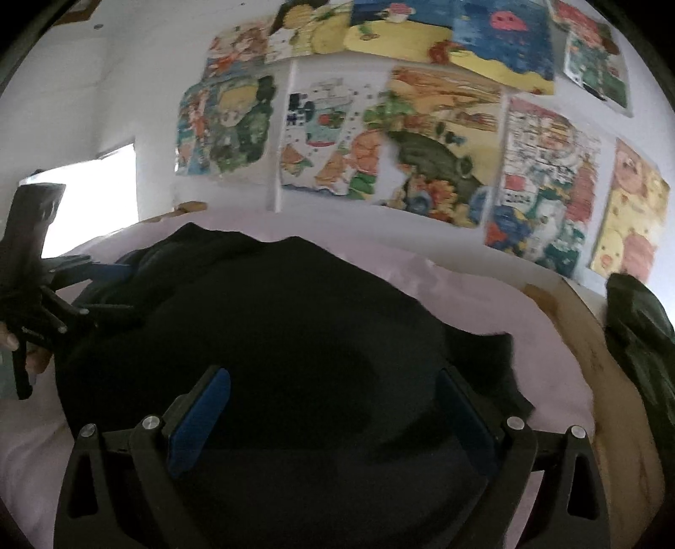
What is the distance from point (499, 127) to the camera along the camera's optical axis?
1.244ft

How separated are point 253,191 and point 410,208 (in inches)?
17.63

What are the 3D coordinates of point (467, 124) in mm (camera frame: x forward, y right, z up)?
(409, 282, 359)

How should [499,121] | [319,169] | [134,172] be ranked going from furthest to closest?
[134,172] > [319,169] > [499,121]

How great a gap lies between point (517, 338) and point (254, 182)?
2.397 feet

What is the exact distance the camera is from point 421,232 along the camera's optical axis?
56.1 cm

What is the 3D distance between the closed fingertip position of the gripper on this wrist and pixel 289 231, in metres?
0.446

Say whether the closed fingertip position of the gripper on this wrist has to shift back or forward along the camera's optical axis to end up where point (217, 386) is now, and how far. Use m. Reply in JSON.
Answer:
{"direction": "back", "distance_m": 0.033}

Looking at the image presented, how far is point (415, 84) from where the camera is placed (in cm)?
41.0

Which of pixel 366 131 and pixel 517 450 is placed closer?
pixel 517 450

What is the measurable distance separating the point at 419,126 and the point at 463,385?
55.6cm

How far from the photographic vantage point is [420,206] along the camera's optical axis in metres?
0.538

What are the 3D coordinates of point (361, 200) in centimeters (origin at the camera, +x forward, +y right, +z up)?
(58.4, 6.5, 21.9)

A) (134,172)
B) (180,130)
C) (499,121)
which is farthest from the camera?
(134,172)

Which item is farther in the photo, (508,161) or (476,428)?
(508,161)

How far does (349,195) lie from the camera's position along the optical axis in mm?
589

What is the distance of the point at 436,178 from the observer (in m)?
0.495

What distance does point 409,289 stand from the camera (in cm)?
44.5

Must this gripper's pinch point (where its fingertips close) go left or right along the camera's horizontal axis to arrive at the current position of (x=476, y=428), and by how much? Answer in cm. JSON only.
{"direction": "right", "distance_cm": 4.6}

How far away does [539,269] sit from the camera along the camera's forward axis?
463 millimetres

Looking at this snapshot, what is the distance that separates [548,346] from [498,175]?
0.371 meters

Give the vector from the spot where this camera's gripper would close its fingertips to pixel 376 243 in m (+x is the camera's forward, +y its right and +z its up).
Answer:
(0.424, 0.090, 0.146)

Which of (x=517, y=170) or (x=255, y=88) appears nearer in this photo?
(x=517, y=170)

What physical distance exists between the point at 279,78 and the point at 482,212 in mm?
623

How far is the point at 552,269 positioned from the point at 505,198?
20.6 centimetres

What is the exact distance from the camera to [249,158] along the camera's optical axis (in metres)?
0.651

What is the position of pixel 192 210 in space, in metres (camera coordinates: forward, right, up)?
(0.721, -0.463, 0.269)
